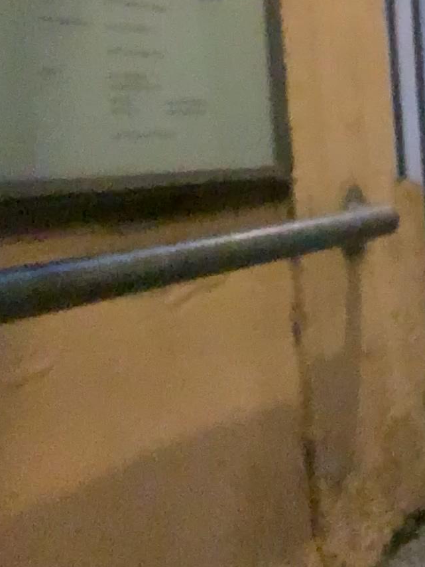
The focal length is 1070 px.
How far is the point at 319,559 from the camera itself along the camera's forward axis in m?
1.41

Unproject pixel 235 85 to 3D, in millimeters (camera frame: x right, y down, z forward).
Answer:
(27, -234, 1257)

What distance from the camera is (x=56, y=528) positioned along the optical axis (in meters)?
1.01

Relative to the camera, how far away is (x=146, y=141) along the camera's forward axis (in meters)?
1.12

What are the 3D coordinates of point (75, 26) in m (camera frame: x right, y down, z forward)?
(-0.13, -0.25, 1.02)

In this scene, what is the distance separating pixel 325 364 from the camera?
141 centimetres

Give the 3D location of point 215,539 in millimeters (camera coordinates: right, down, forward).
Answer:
(4, 280, 1225)

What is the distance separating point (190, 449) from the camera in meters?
1.18

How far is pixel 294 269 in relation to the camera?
137cm

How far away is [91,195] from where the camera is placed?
1056 millimetres

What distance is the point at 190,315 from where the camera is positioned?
1195 mm

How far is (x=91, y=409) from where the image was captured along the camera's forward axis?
1046mm
